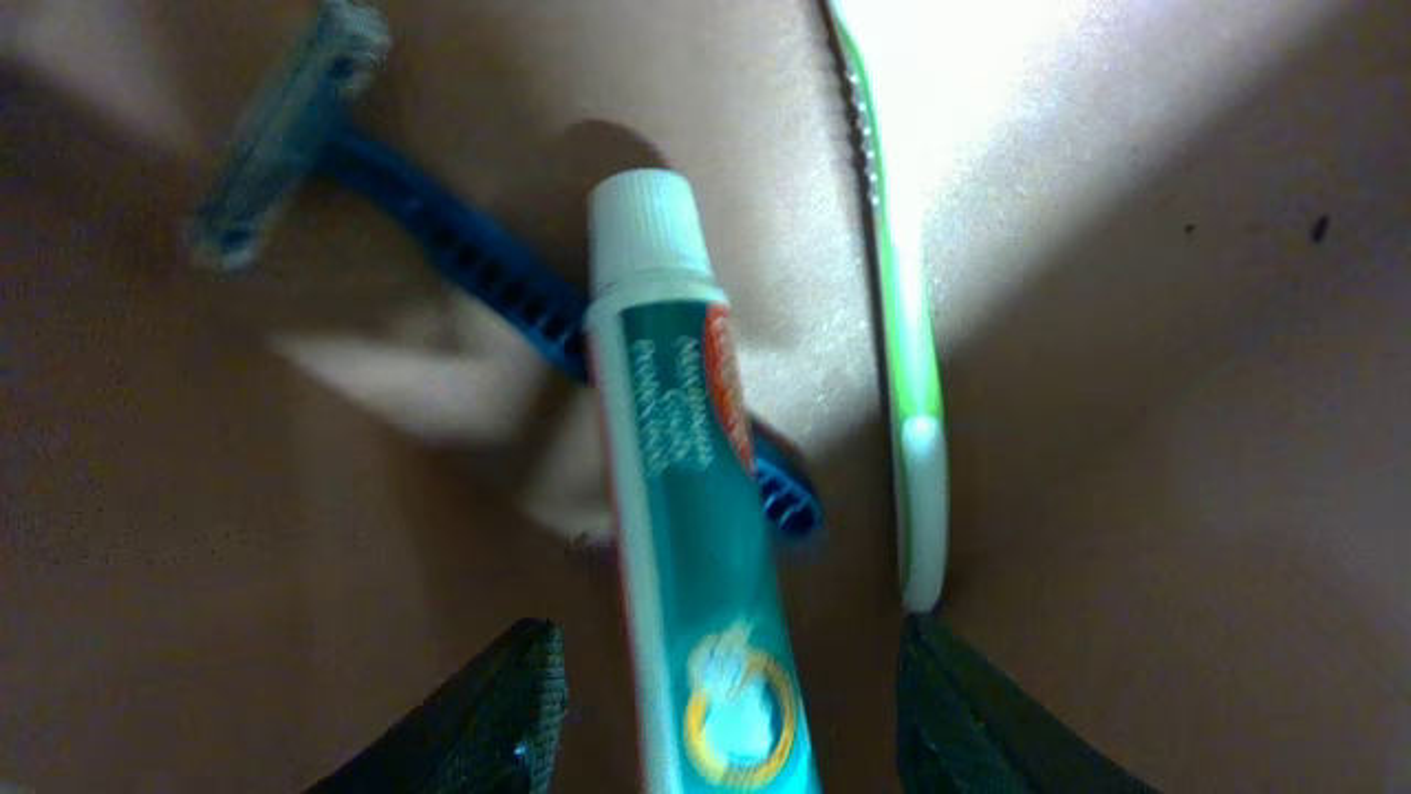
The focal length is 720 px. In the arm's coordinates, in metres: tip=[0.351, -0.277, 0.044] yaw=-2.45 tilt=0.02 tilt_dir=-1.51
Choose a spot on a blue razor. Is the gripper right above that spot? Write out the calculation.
Blue razor: at (296, 135)
Spot straight below the gripper: (702, 651)
Error right in the image ≈ -0.058 m
Error up in the image ≈ 0.061 m
Image right, in the arm's axes = (cos(yaw), sin(yaw)) = (cos(-2.45), sin(-2.45)) = (-0.770, -0.638)
Image up, in the arm's axes = (-sin(yaw), cos(yaw)) = (0.638, -0.770)
Move = error right × image right + error up × image up = -0.058 × (-0.770, -0.638) + 0.061 × (0.638, -0.770) = (0.084, -0.010) m
New position = tip + move = (0.351, -0.277) + (0.084, -0.010) = (0.435, -0.287) m
Length of the move = √(0.084² + (-0.010)²) = 0.085 m
Lined up (within 0.02 m)? 0.085 ≥ 0.02, so no
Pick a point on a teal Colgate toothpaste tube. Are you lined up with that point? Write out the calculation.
Teal Colgate toothpaste tube: at (722, 726)
Spot straight below the gripper: (702, 651)
Error right in the image ≈ 0.003 m
Error up in the image ≈ -0.001 m
Image right, in the arm's axes = (cos(yaw), sin(yaw)) = (cos(-2.45), sin(-2.45)) = (-0.770, -0.638)
Image up, in the arm's axes = (-sin(yaw), cos(yaw)) = (0.638, -0.770)
Move = error right × image right + error up × image up = 0.003 × (-0.770, -0.638) + (-0.001) × (0.638, -0.770) = (-0.003, -0.001) m
New position = tip + move = (0.351, -0.277) + (-0.003, -0.001) = (0.348, -0.278) m
Length of the move = √((-0.003)² + (-0.001)²) = 0.003 m
Lined up (within 0.02 m)? 0.003 < 0.02, so yes
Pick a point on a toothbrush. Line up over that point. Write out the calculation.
Toothbrush: at (918, 442)
Spot straight below the gripper: (702, 651)
Error right in the image ≈ 0.039 m
Error up in the image ≈ 0.009 m
Image right, in the arm's axes = (cos(yaw), sin(yaw)) = (cos(-2.45), sin(-2.45)) = (-0.770, -0.638)
Image up, in the arm's axes = (-sin(yaw), cos(yaw)) = (0.638, -0.770)
Move = error right × image right + error up × image up = 0.039 × (-0.770, -0.638) + 0.009 × (0.638, -0.770) = (-0.024, -0.032) m
New position = tip + move = (0.351, -0.277) + (-0.024, -0.032) = (0.327, -0.309) m
Length of the move = √((-0.024)² + (-0.032)²) = 0.040 m
Lined up before moving (within 0.02 m)? 0.040 ≥ 0.02, so no
